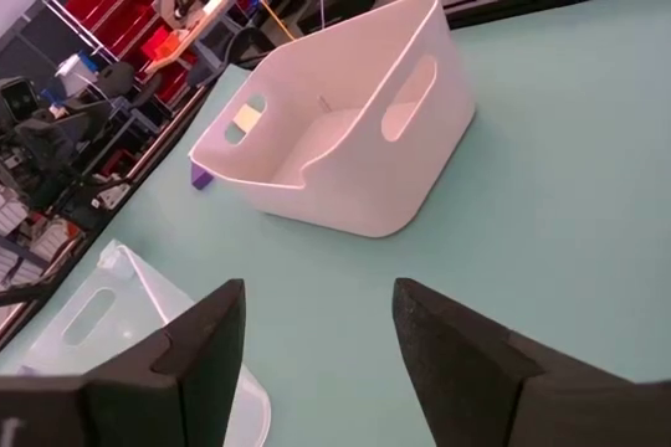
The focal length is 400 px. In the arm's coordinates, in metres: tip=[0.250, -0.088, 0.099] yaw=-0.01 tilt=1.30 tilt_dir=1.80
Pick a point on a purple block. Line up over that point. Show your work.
Purple block: at (198, 184)
Where the gripper would land: (470, 419)
Gap right in the picture ≈ -0.223 m
Gap up in the picture ≈ 0.345 m
Picture right, in the arm's axes = (cos(yaw), sin(yaw)) = (cos(-0.01), sin(-0.01)) = (1.000, -0.010)
Picture up, in the arm's axes = (-sin(yaw), cos(yaw)) = (0.010, 1.000)
Move = gap right × picture right + gap up × picture up = -0.223 × (1.000, -0.010) + 0.345 × (0.010, 1.000) = (-0.220, 0.347) m
Target = tip + move = (0.250, -0.088) + (-0.220, 0.347) = (0.030, 0.259) m
Distance to move = √((-0.220)² + 0.347²) = 0.411 m
Lined up to begin with (within 0.02 m)? 0.411 ≥ 0.02, so no
